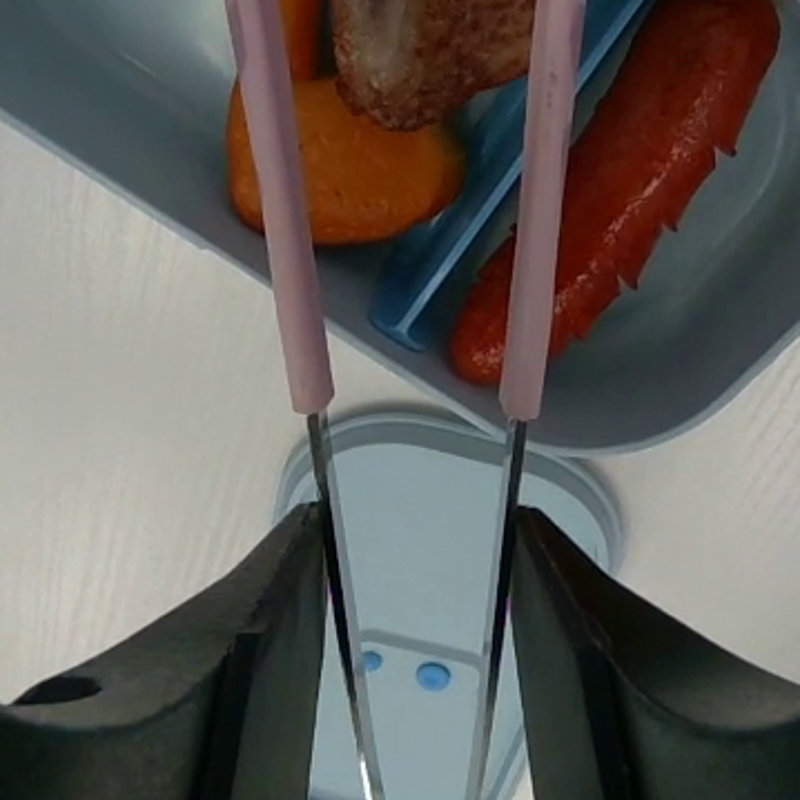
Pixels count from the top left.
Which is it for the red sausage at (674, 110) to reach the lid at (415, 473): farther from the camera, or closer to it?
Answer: Farther.
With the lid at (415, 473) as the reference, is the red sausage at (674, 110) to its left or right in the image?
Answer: Right.
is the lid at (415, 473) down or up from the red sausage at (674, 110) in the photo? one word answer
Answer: Down.
